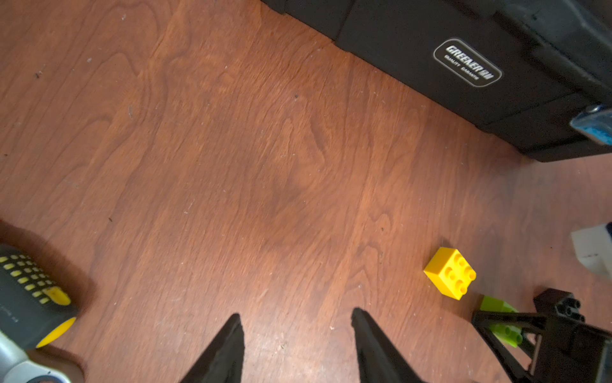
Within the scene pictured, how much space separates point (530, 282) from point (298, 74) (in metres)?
0.34

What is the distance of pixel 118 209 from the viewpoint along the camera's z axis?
0.16 metres

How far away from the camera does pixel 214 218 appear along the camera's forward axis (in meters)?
0.17

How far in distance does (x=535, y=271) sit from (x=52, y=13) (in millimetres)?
518

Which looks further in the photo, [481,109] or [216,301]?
[481,109]

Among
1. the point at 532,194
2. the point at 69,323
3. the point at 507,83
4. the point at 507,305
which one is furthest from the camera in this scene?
the point at 532,194

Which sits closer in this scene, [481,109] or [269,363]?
[269,363]

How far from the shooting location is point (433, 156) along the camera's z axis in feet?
0.75

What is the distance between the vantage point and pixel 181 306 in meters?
0.17

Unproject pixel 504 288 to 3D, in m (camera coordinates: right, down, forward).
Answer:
(0.226, 0.099, 0.239)

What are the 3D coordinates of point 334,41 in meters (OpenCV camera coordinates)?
(0.031, -0.140, 0.210)

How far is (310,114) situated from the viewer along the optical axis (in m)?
0.20

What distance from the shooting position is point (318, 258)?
192mm

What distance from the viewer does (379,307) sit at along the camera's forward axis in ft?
0.66

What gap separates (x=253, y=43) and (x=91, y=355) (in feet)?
0.85

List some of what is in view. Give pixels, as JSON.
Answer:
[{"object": "grey-and-yellow tool handle", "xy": [29, 291]}]

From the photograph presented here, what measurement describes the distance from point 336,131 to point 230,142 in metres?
0.10

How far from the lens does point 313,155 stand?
19.8 cm
